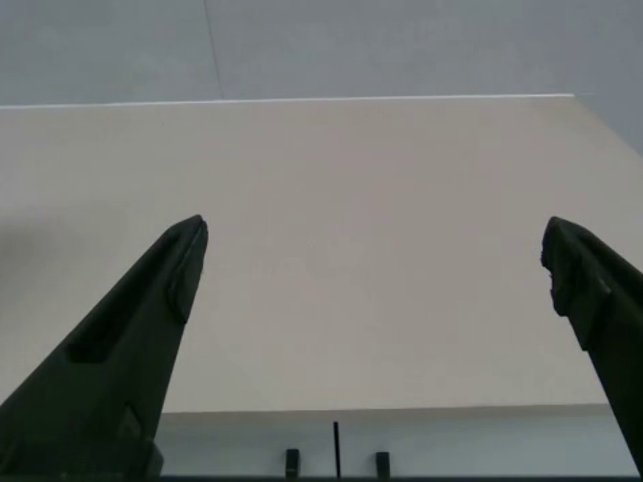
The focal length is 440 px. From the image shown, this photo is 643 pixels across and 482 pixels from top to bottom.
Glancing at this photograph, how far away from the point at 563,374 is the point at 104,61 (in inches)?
31.12

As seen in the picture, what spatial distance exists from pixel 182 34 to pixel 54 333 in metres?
0.534

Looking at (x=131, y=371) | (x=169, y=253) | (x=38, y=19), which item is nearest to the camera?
(x=131, y=371)

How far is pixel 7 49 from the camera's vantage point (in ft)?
2.414

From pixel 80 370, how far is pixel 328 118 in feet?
1.879

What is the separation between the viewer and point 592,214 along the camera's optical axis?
0.448 m

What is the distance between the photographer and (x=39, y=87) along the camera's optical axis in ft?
2.529

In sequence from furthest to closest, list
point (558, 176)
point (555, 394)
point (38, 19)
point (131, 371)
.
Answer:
point (38, 19) → point (558, 176) → point (555, 394) → point (131, 371)

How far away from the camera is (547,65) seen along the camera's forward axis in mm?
737

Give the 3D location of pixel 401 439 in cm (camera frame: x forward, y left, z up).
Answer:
(34.9, -6.4, -15.8)

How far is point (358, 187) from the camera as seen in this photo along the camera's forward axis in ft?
1.607

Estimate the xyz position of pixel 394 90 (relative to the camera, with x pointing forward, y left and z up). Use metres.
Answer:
(0.760, -0.126, 0.261)

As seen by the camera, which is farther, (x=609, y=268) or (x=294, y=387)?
(x=294, y=387)

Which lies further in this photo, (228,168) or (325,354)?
(228,168)

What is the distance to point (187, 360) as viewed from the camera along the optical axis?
34.3cm

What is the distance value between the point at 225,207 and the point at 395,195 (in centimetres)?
18.2

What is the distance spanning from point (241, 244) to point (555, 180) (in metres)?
0.356

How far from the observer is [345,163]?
0.525 meters

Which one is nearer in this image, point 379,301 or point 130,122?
point 379,301

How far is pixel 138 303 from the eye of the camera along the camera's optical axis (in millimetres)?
89

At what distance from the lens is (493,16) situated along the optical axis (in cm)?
68.9

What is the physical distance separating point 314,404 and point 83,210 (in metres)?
0.330

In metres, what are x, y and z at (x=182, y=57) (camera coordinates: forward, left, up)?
(0.738, 0.229, 0.302)
